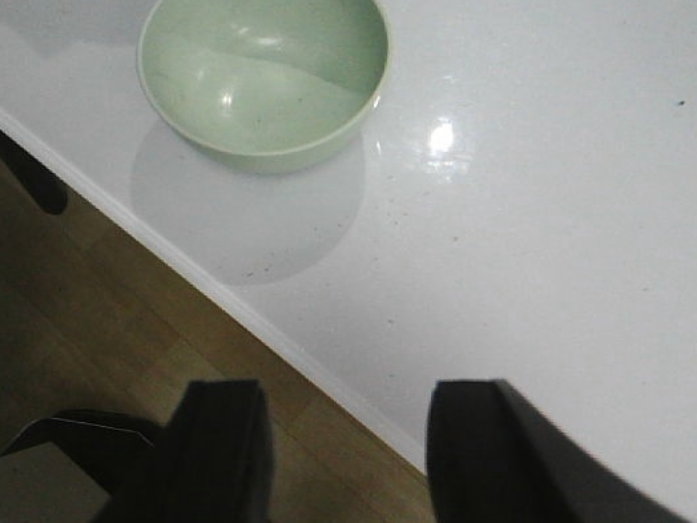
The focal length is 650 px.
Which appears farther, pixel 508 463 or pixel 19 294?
pixel 19 294

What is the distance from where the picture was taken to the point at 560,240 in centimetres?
37.1

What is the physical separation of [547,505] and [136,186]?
0.341 metres

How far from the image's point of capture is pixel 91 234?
121.1cm

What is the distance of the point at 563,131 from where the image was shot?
39.8 cm

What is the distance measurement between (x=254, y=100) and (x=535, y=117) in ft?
0.561

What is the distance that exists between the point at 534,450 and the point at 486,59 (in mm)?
368

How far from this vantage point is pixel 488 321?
1.157 ft

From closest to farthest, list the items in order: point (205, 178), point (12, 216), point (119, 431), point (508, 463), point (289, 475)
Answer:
point (508, 463), point (205, 178), point (119, 431), point (289, 475), point (12, 216)

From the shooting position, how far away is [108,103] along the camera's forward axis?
401mm

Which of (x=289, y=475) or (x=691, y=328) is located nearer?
(x=691, y=328)

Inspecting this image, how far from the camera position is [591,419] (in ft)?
1.098

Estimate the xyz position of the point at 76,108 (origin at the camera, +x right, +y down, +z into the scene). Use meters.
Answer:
(-0.167, -0.094, 0.399)

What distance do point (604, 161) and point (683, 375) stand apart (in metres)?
0.128

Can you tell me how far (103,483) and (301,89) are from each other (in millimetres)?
740

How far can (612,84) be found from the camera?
41.1 centimetres

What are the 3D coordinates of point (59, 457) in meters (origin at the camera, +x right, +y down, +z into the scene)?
(-0.387, 0.262, 0.879)

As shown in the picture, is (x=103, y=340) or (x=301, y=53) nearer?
(x=301, y=53)

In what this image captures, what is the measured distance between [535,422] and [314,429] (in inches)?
40.75

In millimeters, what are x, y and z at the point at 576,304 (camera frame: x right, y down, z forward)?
(123, 23, 357)

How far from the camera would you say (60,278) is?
117.9 cm

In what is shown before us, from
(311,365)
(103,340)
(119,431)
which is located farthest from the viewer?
(103,340)

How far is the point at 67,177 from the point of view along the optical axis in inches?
15.13
